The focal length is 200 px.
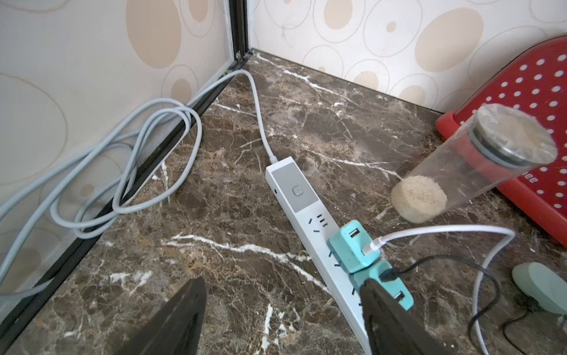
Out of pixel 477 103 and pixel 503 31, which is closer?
pixel 477 103

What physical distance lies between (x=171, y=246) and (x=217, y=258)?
0.06 meters

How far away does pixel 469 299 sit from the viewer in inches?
9.97

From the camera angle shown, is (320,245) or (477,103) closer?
(320,245)

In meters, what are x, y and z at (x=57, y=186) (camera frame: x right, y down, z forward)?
(-0.273, 0.010, 0.241)

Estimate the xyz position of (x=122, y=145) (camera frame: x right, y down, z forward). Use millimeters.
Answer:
(-248, -46, 311)

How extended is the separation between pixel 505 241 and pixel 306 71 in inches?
17.94

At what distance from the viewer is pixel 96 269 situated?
0.23 meters

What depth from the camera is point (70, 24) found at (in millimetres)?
211

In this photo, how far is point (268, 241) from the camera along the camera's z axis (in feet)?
0.86

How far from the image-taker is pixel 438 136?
399 mm

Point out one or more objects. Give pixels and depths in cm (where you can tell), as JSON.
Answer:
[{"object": "black cable", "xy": [435, 257]}, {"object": "grey lid", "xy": [515, 136], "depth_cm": 17.8}]

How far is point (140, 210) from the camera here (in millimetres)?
265

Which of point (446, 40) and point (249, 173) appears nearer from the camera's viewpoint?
point (249, 173)

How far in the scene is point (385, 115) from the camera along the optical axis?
1.354 feet

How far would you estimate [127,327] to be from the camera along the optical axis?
0.20 meters

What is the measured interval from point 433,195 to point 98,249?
411 millimetres

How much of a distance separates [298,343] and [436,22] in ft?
1.80
